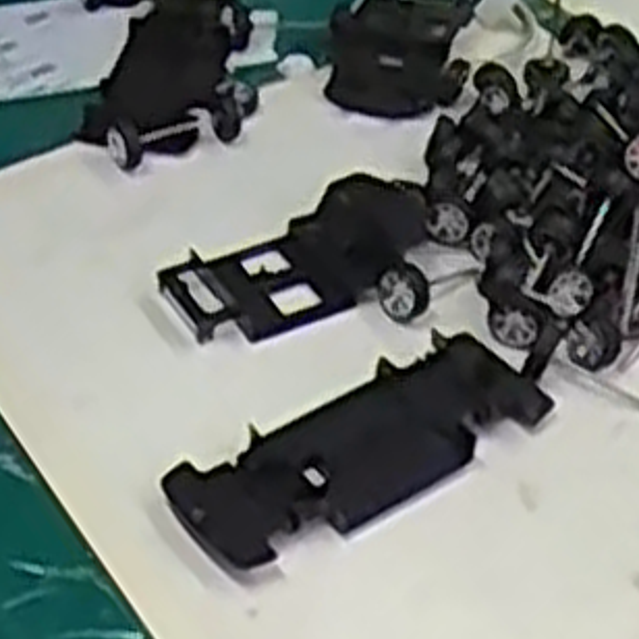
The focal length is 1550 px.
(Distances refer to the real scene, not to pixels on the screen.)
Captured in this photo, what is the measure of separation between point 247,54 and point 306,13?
0.05 m

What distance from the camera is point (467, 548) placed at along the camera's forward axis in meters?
0.47

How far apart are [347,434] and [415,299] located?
2.60 inches

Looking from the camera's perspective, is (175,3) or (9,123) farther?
(175,3)

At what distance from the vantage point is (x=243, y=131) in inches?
24.86

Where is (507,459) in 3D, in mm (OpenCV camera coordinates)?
(59, 43, 497)

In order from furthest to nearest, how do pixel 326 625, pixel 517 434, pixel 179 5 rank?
pixel 179 5, pixel 517 434, pixel 326 625

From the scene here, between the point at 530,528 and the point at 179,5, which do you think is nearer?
the point at 530,528

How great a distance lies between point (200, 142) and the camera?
0.62 meters

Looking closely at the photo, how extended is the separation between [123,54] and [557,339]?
9.97 inches

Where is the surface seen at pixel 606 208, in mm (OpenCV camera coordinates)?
(103, -40, 562)

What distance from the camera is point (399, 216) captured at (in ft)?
1.91

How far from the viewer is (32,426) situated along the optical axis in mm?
488

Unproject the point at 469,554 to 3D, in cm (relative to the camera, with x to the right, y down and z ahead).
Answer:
(4.4, 6.9, 46.9)

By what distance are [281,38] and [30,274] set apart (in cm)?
19.9

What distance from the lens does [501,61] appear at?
0.66m

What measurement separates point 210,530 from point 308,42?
30.0 cm

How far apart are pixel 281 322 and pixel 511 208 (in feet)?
0.33

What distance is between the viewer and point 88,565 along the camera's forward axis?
0.46 m

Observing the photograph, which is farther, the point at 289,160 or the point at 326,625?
the point at 289,160

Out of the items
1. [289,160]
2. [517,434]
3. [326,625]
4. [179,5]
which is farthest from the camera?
[179,5]

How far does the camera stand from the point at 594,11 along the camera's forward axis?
2.255ft

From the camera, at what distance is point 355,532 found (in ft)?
1.55
